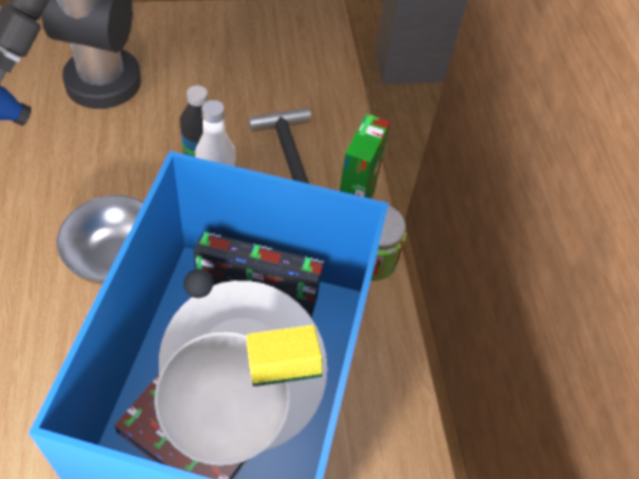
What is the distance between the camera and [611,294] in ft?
3.59

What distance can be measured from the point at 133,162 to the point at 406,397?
0.60 m

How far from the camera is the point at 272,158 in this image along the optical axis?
125.6 cm

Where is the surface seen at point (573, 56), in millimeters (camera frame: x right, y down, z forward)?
(401, -289, 1151)

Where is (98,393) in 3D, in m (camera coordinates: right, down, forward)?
(-0.275, 0.191, 0.896)

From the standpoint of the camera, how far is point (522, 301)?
1.42 meters

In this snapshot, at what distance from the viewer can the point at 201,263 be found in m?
1.04

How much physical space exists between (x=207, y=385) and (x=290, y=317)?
147 millimetres

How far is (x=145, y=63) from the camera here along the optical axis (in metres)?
1.37

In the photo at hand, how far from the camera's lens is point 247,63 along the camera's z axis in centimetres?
138.8

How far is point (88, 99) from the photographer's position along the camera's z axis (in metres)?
1.27

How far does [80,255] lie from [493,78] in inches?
34.98

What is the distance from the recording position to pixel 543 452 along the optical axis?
1369 millimetres

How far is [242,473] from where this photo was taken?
3.096ft

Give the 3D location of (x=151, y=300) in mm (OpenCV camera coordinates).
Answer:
(-239, 86, 1024)
